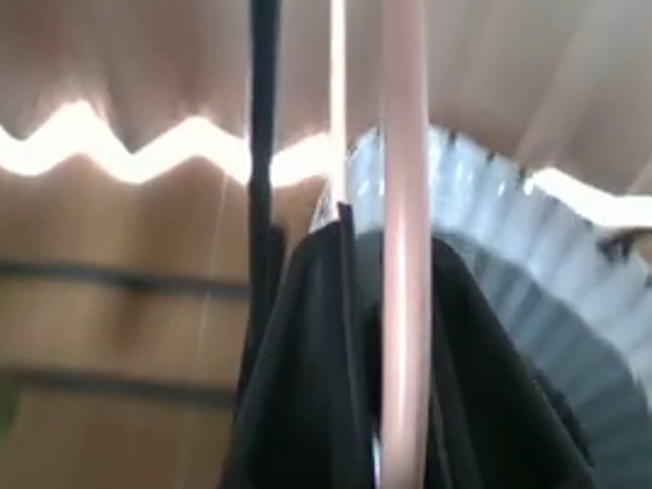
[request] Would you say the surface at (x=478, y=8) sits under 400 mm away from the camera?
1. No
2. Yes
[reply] 1
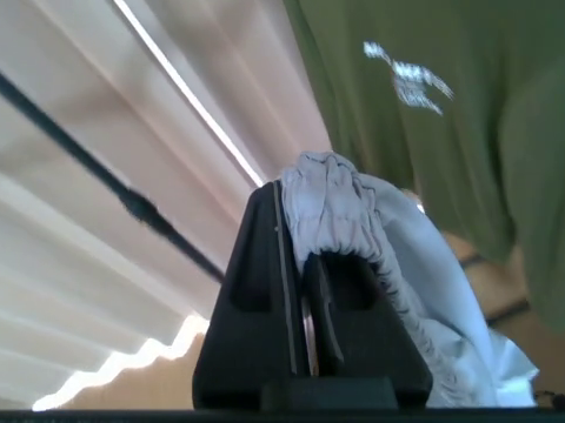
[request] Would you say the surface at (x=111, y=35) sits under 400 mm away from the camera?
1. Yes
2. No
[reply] 2
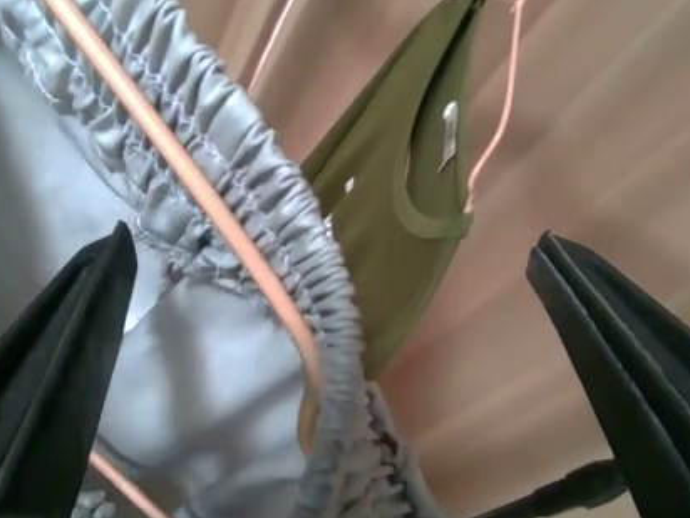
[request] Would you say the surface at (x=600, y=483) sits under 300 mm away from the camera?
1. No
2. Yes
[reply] 1
